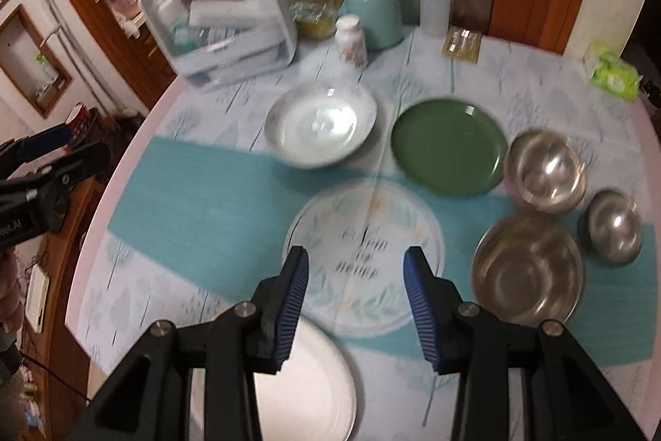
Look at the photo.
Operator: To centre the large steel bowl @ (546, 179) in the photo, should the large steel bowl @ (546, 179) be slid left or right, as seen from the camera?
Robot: left
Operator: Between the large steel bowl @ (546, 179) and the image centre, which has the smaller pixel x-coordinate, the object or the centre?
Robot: the centre
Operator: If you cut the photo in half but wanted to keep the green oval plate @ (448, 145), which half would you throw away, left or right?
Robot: left
